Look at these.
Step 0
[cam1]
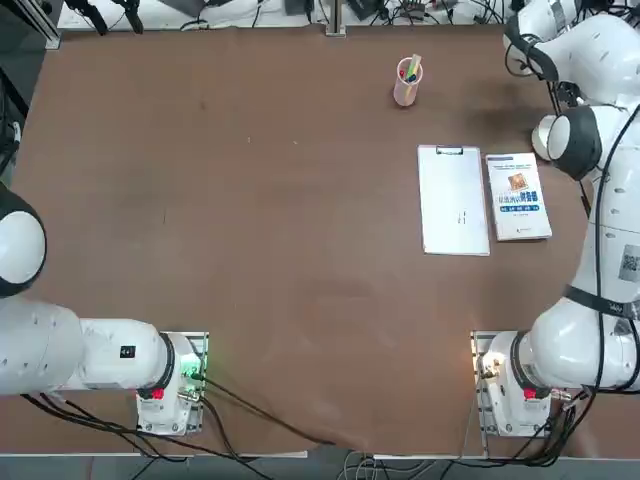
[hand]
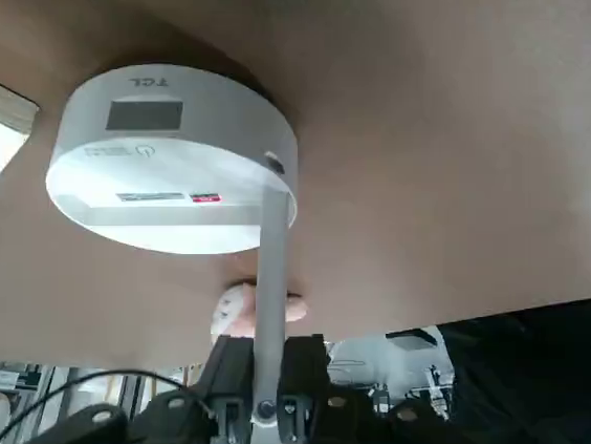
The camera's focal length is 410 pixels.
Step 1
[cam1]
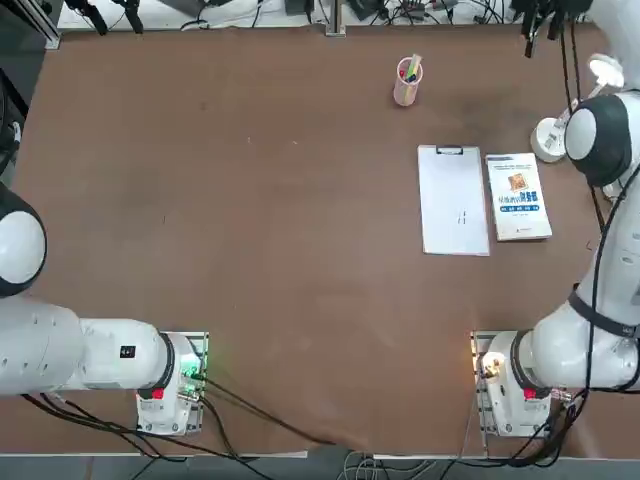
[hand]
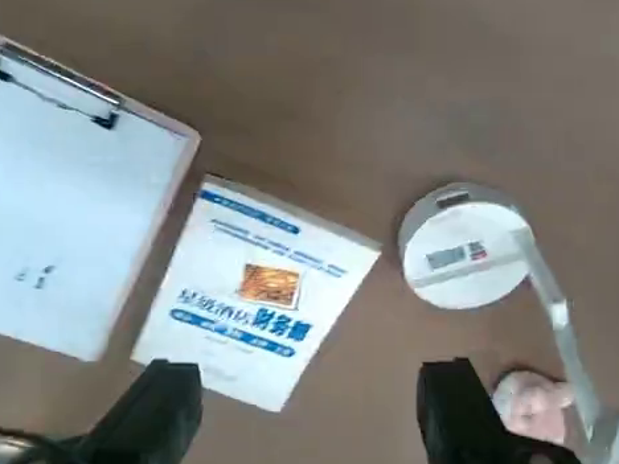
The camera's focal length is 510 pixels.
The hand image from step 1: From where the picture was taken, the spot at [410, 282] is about forty-six centimetres away.
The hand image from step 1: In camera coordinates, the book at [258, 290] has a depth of fifty centimetres.
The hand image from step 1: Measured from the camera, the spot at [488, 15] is thirty-six centimetres away.
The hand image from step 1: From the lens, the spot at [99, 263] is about fifty centimetres away.
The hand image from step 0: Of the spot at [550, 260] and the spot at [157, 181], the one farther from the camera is the spot at [550, 260].
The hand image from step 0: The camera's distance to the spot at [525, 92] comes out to nineteen centimetres.
